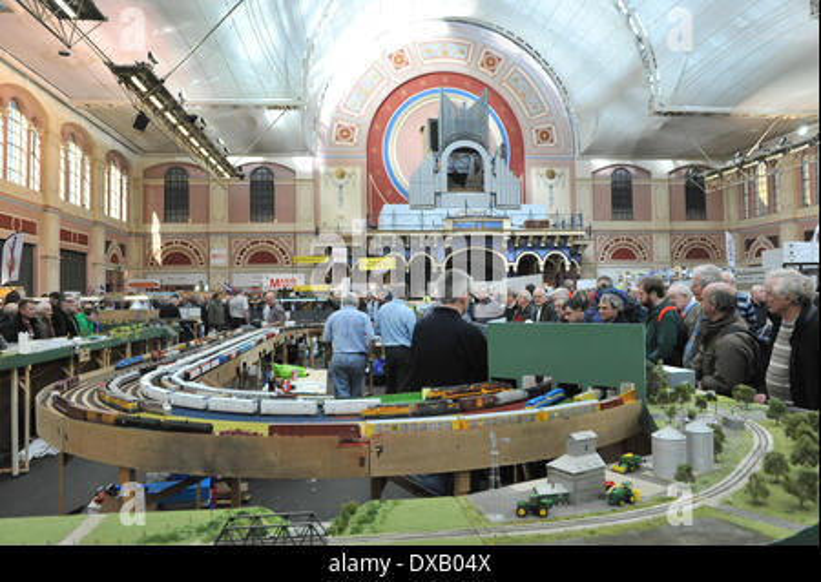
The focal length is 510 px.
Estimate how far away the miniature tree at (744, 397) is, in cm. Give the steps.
Endpoints: (742, 384), (742, 410)
Physical size: about 11.4 cm
Size in the image = 410 - 384 = 26 px
Depth = focal length * physical size / size in the image = 510 * 11.4 / 26 = 223.6 cm
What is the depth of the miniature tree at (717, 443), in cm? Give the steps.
Endpoints: (713, 423), (716, 458)
Physical size: about 11.5 cm
Size in the image = sqrt((716 - 713)^2 + (458 - 423)^2) = 35 px
Depth = focal length * physical size / size in the image = 510 * 11.5 / 35 = 167.6 cm
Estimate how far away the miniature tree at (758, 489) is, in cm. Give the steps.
Endpoints: (756, 472), (756, 505)
Physical size: about 7.9 cm
Size in the image = 505 - 472 = 33 px
Depth = focal length * physical size / size in the image = 510 * 7.9 / 33 = 122.1 cm
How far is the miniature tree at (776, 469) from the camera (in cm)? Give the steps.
Endpoints: (776, 451), (776, 483)
Physical size: about 7.6 cm
Size in the image = 483 - 451 = 32 px
Depth = focal length * physical size / size in the image = 510 * 7.6 / 32 = 121.1 cm
